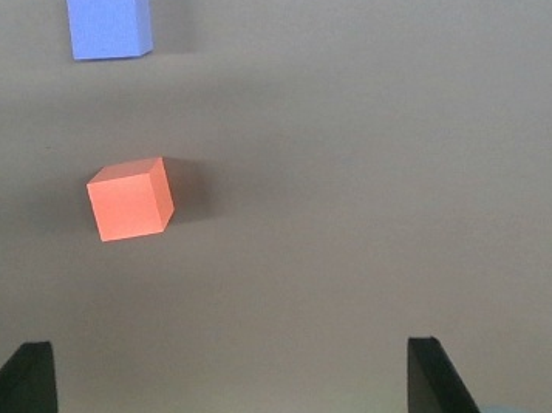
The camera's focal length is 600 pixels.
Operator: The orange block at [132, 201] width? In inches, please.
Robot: 3.0 in
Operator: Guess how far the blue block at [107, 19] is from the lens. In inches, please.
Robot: 21.2 in
